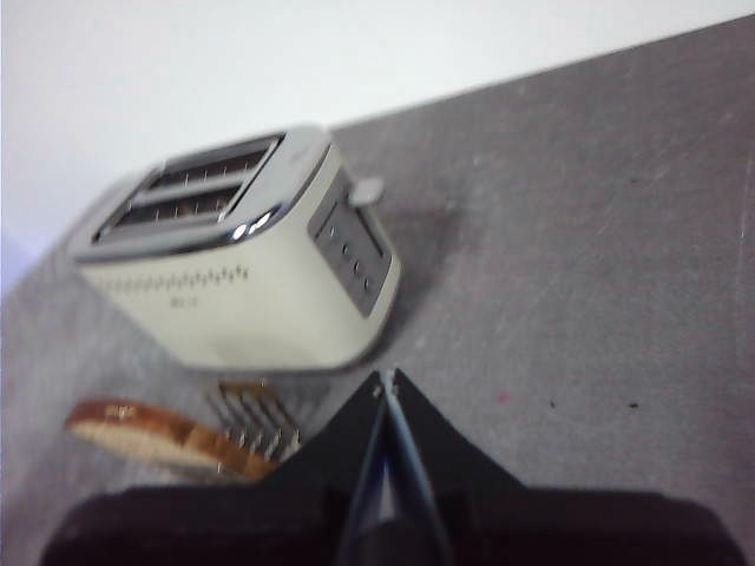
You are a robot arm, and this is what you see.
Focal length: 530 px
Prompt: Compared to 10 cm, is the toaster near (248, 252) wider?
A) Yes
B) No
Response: A

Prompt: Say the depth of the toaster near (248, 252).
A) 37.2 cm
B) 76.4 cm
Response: A

